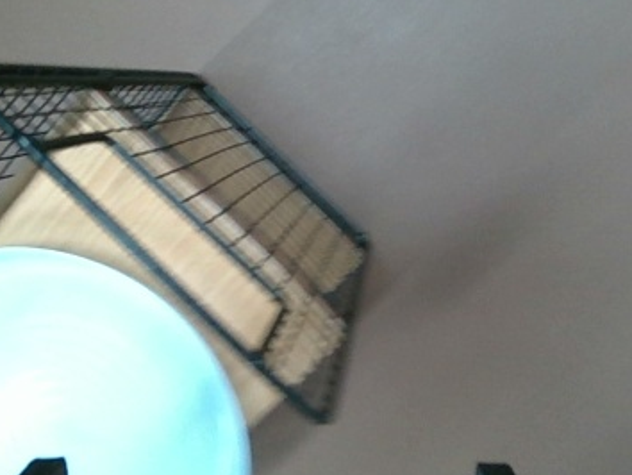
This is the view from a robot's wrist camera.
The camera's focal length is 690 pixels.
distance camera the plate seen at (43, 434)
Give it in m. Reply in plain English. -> Along the camera's viewing axis, the plate seen at (43, 434) is 0.306m out.
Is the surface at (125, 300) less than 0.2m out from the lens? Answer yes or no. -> no
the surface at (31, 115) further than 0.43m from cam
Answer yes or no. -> no
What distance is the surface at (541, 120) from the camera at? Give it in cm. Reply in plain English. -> The depth of the surface at (541, 120) is 41.3cm.
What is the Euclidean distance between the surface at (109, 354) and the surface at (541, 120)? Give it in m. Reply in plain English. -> The straight-line distance between the surface at (109, 354) and the surface at (541, 120) is 0.280m.
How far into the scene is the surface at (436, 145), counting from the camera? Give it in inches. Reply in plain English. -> The range from the camera to the surface at (436, 145) is 16.7in.
